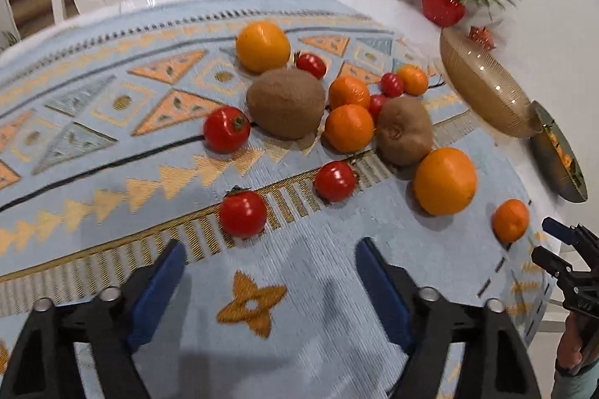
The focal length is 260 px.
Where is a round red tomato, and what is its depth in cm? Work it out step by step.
Pixel: (225, 126)
Opposite edges: (206, 141), (247, 117)
Size in the image = √((247 − 206)² + (141 − 117)²) = 48 px
True size ≈ 3.3 cm
Distance from the camera = focal length × true size ÷ size in the image = 260 × 3.3 ÷ 48 = 17.9 cm
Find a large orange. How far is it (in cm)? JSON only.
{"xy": [445, 181], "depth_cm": 16.0}
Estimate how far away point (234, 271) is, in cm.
14.9
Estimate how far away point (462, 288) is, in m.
0.159
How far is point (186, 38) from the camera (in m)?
0.256
